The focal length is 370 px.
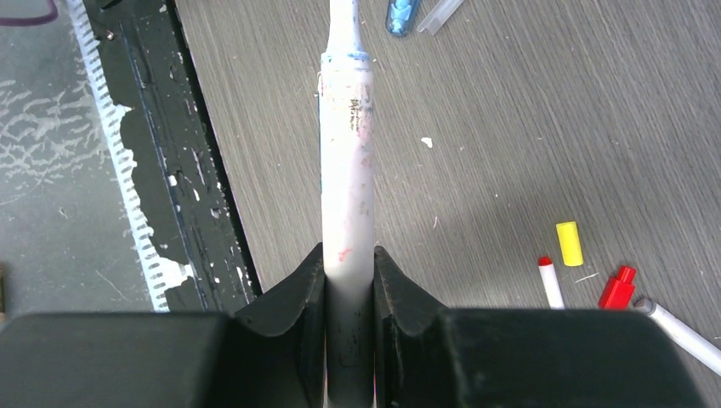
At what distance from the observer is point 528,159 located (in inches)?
10.67

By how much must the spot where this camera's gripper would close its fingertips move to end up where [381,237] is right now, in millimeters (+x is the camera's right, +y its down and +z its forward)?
(24, 6, 160)

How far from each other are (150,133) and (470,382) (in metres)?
0.425

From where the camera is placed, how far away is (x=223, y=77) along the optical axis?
0.356 m

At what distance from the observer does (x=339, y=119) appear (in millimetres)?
93

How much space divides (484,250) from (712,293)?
0.470ft

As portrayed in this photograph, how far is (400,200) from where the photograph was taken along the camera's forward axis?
0.304 meters

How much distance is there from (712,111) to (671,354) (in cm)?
29.7

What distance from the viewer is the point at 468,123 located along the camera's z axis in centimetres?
28.4

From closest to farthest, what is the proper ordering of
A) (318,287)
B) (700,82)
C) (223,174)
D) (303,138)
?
(318,287) → (700,82) → (303,138) → (223,174)

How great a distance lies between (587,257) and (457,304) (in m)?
0.099

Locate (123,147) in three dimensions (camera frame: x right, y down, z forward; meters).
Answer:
(-0.253, -0.067, 0.397)

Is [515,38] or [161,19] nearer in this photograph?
[515,38]

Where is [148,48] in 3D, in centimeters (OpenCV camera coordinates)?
(-21.9, -16.8, 38.4)

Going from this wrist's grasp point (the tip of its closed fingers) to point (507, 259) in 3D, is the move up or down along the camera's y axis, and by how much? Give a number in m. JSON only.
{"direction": "down", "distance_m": 0.021}

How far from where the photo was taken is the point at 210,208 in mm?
365

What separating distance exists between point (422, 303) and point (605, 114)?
0.247 m

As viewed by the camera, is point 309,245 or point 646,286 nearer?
point 646,286

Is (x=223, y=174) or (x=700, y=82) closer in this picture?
(x=700, y=82)

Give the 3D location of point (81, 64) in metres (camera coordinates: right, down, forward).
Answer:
(-0.312, -0.164, 0.413)

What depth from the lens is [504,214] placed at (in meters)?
0.278

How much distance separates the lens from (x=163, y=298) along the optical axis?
0.388 metres

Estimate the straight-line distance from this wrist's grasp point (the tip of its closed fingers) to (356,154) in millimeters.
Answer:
63

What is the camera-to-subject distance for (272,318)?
0.250 ft

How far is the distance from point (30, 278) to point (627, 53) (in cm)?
65.5

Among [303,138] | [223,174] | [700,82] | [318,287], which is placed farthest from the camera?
[223,174]

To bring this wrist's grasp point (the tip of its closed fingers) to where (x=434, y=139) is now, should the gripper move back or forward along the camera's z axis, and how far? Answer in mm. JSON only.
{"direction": "forward", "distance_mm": 144}
